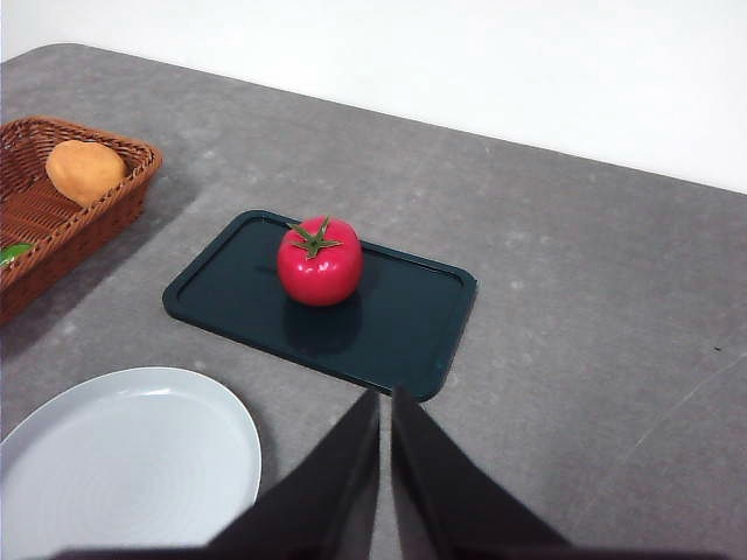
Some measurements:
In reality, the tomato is 75 mm wide.
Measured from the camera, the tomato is 452 mm away.
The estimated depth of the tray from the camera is 490 mm.
